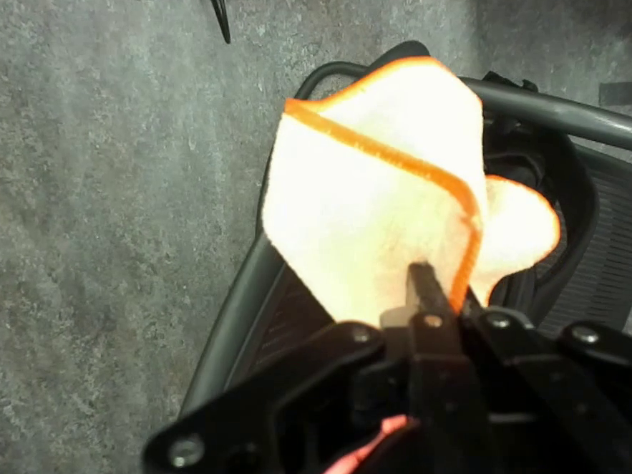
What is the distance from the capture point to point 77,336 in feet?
4.392

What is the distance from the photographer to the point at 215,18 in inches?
44.94

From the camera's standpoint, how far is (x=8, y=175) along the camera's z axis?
123.5cm

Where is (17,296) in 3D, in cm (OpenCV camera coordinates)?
(-72.9, 14.4, 131.2)

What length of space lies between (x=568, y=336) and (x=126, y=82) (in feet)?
4.003

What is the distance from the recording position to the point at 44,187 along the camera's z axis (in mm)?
1242

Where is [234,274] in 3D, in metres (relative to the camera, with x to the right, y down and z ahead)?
(-0.199, 0.092, 1.296)

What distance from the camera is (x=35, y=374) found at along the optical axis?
1.366m

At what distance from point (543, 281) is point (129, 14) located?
3.503 ft

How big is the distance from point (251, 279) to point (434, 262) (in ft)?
0.420

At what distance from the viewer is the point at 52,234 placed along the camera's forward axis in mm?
1271

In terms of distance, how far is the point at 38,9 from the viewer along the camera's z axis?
114.1 cm

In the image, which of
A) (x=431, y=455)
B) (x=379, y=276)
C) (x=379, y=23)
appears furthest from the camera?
(x=379, y=23)

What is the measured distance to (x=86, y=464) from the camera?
1.433m

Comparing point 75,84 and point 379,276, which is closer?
point 379,276

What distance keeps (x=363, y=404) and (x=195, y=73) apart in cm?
115.8

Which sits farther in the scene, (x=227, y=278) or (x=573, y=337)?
(x=227, y=278)

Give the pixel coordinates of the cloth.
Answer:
(361, 204)
